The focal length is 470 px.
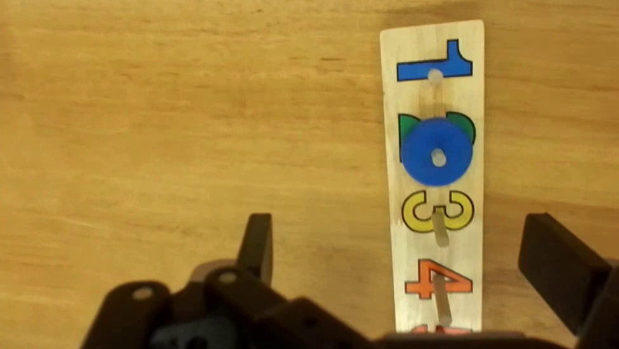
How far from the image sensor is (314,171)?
288 millimetres

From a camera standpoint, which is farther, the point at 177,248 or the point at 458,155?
the point at 177,248

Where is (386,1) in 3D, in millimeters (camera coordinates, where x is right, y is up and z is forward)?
(42, 93, 251)

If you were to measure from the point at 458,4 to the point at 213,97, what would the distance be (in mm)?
148

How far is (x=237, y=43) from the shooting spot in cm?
27.0

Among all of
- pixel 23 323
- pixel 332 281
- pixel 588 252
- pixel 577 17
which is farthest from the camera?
pixel 23 323

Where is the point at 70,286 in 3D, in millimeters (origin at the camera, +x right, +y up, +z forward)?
(-175, -82, 345)

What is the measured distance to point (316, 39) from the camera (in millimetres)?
263

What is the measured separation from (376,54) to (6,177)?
0.857 feet

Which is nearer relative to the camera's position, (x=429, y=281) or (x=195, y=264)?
(x=429, y=281)

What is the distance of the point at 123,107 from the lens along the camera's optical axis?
0.294 m

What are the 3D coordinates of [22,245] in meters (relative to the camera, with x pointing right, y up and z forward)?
(-0.206, -0.051, 0.339)

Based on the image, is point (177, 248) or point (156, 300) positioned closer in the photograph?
point (156, 300)

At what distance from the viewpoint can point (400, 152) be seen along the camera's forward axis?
0.890 ft

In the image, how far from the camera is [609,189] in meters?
0.264

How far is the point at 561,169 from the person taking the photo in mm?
264

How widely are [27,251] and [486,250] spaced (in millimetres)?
318

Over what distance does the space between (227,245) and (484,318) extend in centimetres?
17.5

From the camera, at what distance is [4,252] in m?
0.344

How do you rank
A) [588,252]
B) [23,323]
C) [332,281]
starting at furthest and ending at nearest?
[23,323] → [332,281] → [588,252]

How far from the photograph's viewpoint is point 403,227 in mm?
285

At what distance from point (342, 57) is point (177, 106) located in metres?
0.105

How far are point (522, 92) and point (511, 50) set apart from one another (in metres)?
0.024
